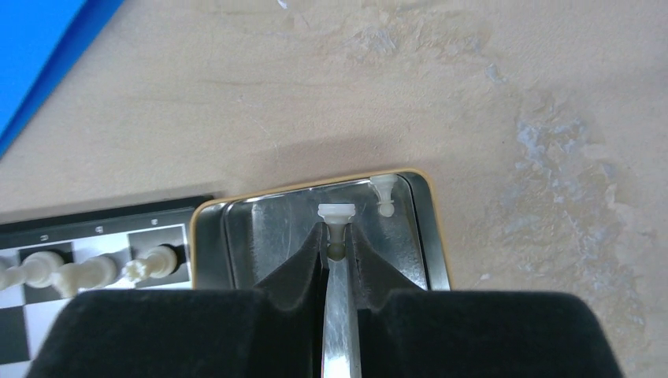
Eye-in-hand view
Report the depth value at the spot at x=179, y=101.
Options: 20.8 centimetres | 32.7 centimetres
20.8 centimetres
How far away from the viewer does the spot at x=343, y=249 sit?
Options: 6.1 centimetres | 1.5 centimetres | 12.4 centimetres | 3.0 centimetres
12.4 centimetres
is the spot at x=220, y=137 further away than 30 centimetres from cam
Options: No | Yes
No
Depth estimate for the spot at x=175, y=189, please.
Options: 13.0 centimetres | 20.8 centimetres
20.8 centimetres
Checking: how far is the spot at x=436, y=276 from my camera right now?
Options: 20.4 centimetres | 35.7 centimetres
20.4 centimetres
Less than 10 centimetres from the camera: is that where the spot at x=405, y=239 is?
Options: Yes | No
No
